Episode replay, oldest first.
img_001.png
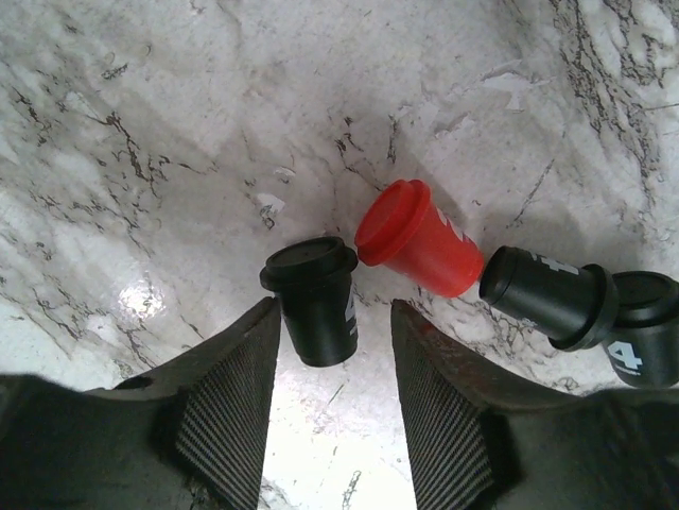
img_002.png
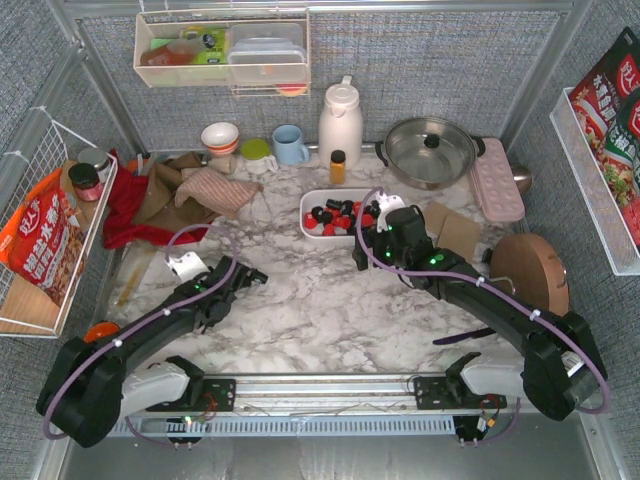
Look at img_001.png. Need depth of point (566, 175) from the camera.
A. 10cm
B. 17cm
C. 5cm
B
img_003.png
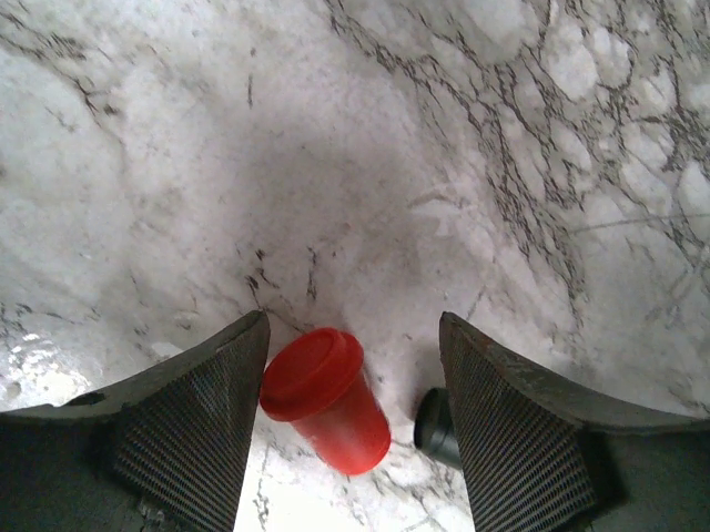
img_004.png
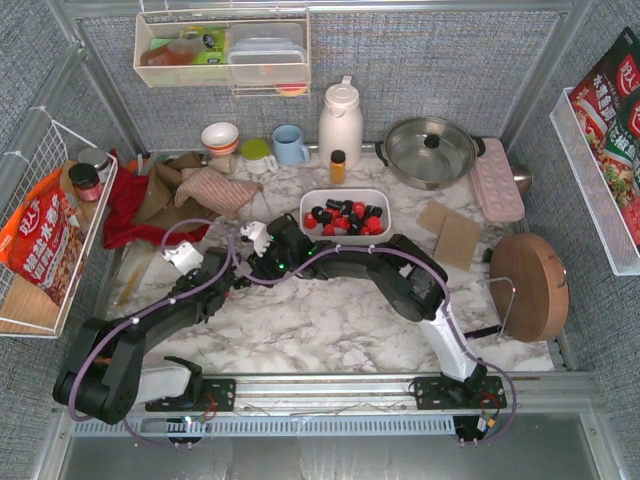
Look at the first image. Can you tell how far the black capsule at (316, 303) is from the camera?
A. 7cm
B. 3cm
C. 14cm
C
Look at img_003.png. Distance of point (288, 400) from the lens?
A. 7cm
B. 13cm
B
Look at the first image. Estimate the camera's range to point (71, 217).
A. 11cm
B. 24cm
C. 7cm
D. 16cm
D
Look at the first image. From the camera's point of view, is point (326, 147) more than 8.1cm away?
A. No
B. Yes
B
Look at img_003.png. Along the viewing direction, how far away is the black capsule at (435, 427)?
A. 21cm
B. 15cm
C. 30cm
B
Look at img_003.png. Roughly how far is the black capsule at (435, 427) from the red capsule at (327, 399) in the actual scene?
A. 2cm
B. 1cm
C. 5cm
C
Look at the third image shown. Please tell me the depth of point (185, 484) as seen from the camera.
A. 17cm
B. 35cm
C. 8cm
C
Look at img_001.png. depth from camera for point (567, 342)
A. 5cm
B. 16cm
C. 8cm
B
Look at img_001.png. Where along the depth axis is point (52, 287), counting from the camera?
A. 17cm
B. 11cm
A
